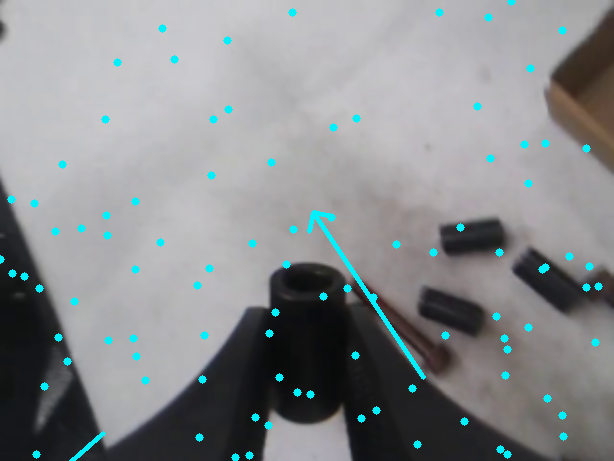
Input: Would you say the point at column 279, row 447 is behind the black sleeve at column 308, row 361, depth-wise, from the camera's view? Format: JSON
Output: {"result": true}
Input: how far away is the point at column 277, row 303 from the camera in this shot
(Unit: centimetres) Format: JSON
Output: {"result_cm": 10.3}
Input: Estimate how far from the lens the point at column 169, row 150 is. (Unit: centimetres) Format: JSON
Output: {"result_cm": 42.1}
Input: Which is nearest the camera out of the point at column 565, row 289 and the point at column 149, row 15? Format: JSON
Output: {"result": "point at column 565, row 289"}
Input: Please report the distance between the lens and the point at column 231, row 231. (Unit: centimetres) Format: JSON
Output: {"result_cm": 37.7}
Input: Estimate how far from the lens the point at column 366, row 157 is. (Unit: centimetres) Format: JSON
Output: {"result_cm": 33.4}
